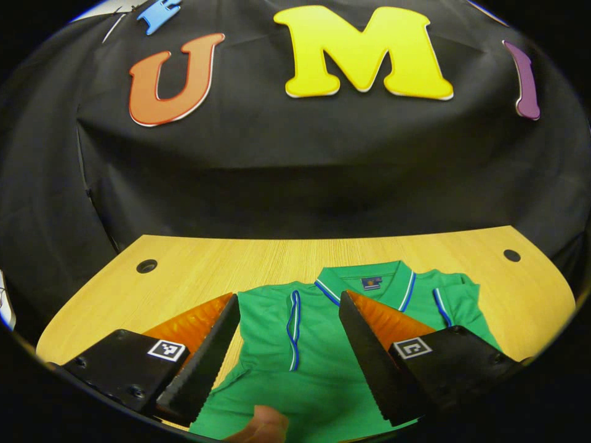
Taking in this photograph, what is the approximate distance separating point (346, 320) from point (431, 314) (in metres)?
0.228

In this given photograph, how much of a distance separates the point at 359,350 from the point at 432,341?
47mm

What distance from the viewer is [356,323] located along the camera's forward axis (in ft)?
0.354

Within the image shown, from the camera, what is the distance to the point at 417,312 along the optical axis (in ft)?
0.791

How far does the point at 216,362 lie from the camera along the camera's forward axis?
3.02 inches

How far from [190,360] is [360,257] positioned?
400mm

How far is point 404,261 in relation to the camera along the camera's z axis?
1.255 feet

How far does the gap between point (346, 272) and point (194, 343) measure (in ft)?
1.060

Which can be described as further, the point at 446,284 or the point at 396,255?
the point at 396,255

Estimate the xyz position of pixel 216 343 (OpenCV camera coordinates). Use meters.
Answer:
(-0.043, 0.076, 0.082)

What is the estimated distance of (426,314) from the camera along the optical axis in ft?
0.760

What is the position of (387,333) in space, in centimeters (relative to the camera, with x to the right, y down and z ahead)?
(5.1, 6.9, 8.2)

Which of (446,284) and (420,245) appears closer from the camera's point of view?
(446,284)

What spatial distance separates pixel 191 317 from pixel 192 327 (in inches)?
0.48

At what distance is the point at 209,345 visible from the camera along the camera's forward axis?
74 mm

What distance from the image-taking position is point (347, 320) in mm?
123

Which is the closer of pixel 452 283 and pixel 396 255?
pixel 452 283

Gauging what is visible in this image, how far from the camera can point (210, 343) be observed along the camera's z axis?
0.250 feet

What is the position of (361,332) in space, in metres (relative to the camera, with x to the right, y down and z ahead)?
(0.040, 0.076, 0.097)

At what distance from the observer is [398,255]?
0.406 m

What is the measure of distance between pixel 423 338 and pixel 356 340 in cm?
4.6
